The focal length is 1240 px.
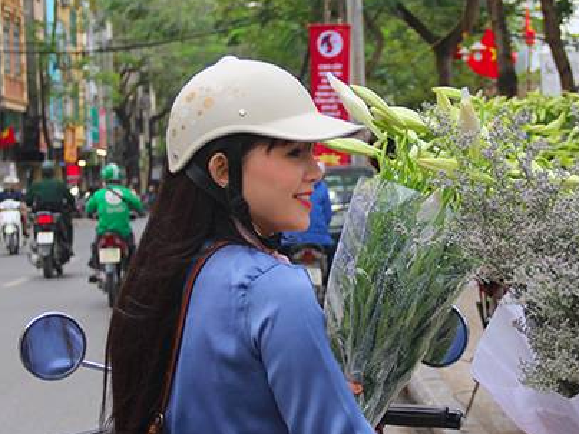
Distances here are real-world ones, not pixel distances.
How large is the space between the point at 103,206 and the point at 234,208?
11.9m

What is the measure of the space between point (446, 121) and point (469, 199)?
278mm

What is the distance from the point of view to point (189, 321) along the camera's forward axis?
6.68 ft

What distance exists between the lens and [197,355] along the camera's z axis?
2.01 meters

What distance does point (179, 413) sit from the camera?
2042mm

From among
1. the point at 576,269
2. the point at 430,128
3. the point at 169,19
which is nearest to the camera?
the point at 576,269

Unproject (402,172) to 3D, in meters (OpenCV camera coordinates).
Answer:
(0.23, -0.09, 2.48)

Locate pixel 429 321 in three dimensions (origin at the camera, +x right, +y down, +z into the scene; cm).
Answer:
(28, 21, 250)

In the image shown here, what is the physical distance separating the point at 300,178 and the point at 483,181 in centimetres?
31

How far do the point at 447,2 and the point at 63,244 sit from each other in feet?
30.6

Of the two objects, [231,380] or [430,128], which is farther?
[430,128]

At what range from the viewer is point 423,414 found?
2.79 m

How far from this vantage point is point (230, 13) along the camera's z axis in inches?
1234

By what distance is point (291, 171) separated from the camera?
2.11 m

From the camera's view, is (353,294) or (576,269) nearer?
(576,269)

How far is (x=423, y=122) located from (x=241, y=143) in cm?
54

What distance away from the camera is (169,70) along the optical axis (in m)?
56.5

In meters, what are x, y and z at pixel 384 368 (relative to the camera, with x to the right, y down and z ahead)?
(0.19, 0.31, 2.51)

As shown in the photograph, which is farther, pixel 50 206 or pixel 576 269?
pixel 50 206

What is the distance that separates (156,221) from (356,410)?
0.51 metres

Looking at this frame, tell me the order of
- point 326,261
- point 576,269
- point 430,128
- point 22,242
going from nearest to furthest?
point 576,269 → point 430,128 → point 326,261 → point 22,242

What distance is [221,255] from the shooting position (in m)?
2.05

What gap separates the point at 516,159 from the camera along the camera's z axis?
2.13m
